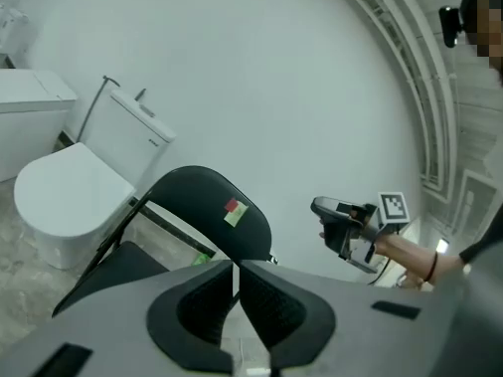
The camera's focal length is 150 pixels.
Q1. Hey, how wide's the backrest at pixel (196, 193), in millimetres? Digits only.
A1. 184

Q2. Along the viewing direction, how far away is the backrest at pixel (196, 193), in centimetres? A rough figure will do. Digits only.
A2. 45

